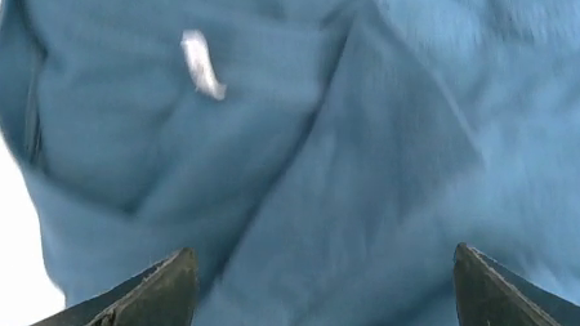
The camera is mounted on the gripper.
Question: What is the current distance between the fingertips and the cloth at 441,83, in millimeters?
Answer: About 62mm.

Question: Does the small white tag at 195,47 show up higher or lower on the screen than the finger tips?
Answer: The small white tag at 195,47 is higher in the image.

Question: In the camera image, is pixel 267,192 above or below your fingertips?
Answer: In the camera image, pixel 267,192 is above the fingertips.

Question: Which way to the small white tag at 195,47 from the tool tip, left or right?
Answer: Left.

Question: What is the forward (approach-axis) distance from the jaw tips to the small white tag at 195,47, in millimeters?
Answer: 72mm ahead.

